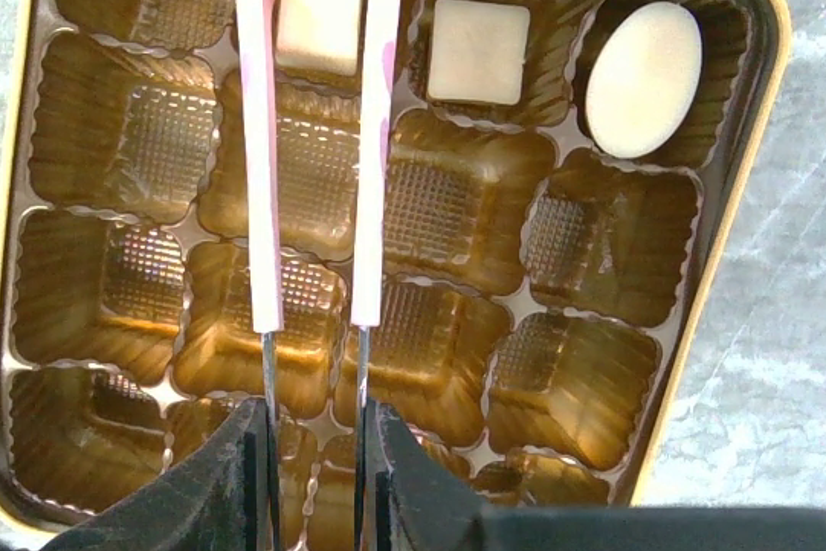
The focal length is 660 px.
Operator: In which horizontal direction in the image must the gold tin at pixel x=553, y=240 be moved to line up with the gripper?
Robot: Left.
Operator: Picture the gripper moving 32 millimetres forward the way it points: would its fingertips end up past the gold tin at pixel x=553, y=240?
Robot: No.
